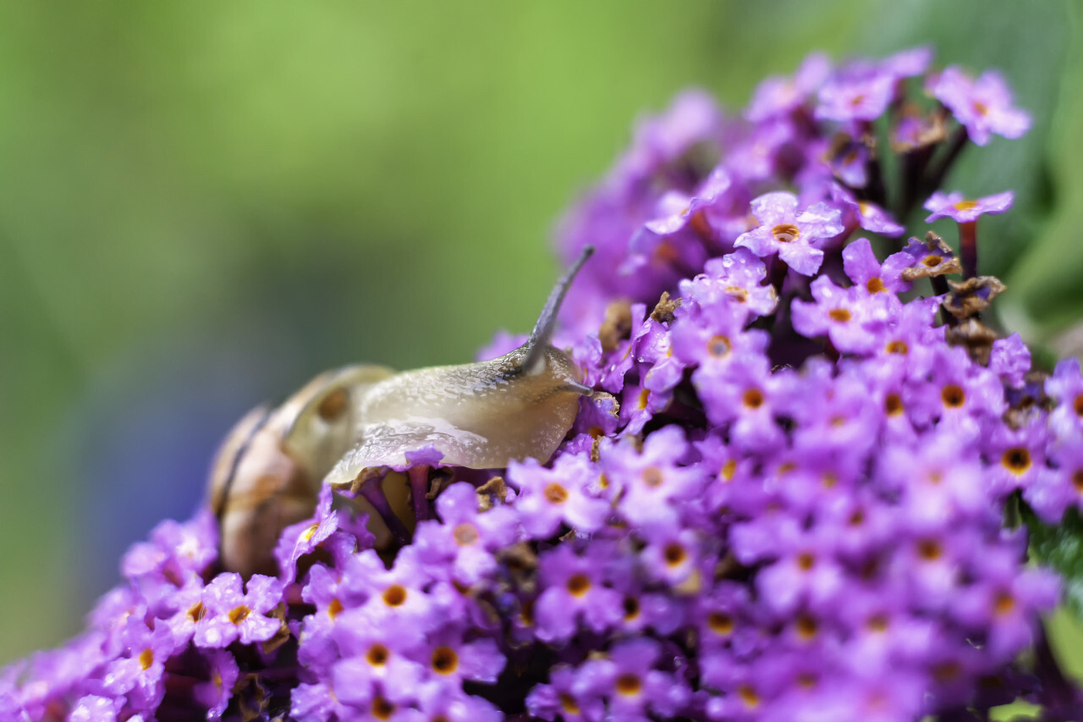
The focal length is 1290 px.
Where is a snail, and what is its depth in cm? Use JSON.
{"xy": [390, 432], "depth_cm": 11.5}
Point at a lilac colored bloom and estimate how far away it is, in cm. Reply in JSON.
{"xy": [869, 85], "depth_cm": 12.0}
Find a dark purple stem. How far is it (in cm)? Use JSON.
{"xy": [941, 167], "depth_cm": 12.2}
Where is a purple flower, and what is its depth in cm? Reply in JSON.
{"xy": [791, 231], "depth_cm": 10.4}
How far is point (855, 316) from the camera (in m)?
0.097
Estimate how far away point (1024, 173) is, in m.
0.126
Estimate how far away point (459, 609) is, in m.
0.093
